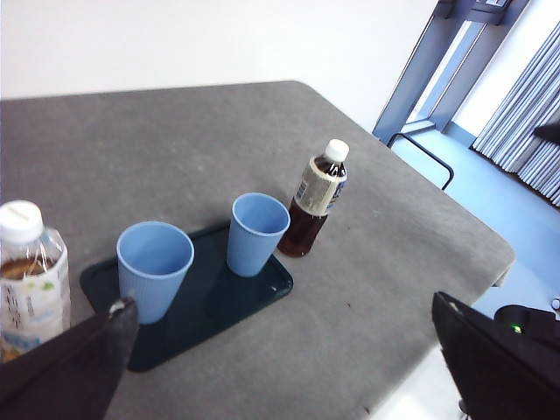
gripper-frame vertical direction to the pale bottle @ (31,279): down
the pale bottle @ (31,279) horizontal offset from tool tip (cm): 20.4 left
